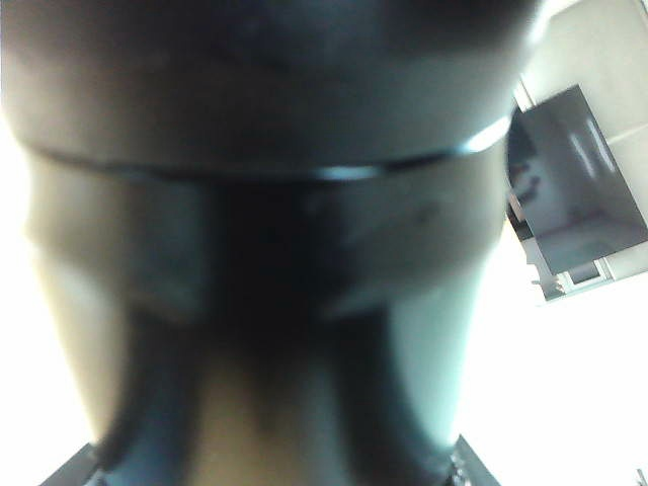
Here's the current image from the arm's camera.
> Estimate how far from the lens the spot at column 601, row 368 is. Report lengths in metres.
~3.620 metres
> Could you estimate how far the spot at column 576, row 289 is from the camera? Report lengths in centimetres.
~501.3 centimetres
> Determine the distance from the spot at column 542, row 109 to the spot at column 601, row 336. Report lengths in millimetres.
~2234 millimetres
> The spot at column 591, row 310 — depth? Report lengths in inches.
~183.9 inches
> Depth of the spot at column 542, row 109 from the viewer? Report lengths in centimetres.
~460.2 centimetres
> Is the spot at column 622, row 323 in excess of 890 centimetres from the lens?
no
